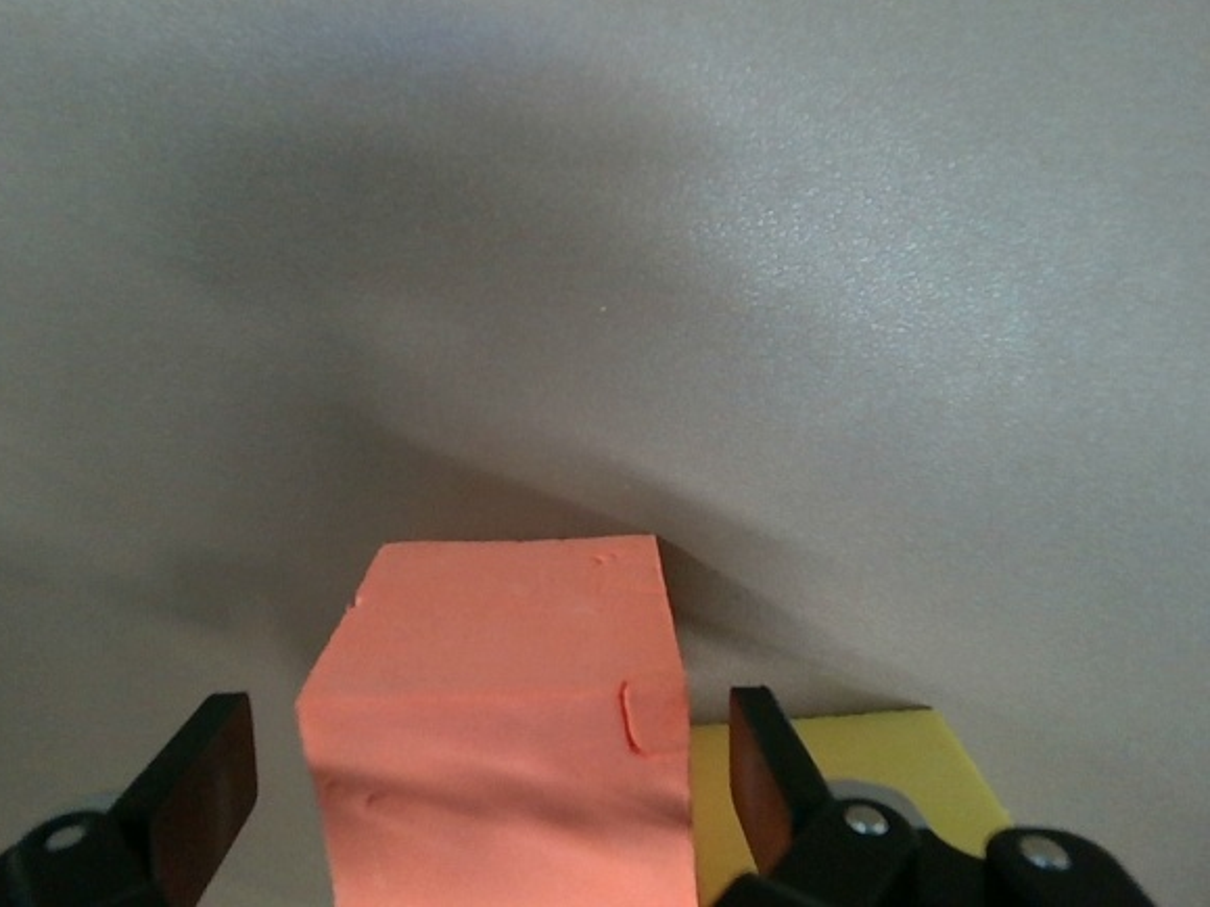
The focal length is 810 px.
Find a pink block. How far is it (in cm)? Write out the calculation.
Position in the image: (492, 709)
Edge pixels: (302, 732), (686, 720)
Size in pixels = √((686 - 302)² + (732 - 720)²) = 384 px
True size ≈ 6.0 cm
Distance from the camera = focal length × true size / size in pixels = 810 × 6.0 / 384 = 12.7 cm
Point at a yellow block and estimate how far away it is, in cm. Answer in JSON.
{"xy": [905, 751], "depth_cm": 17.1}
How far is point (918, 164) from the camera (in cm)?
15.4
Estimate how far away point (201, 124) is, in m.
0.163
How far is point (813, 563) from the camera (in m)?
0.177
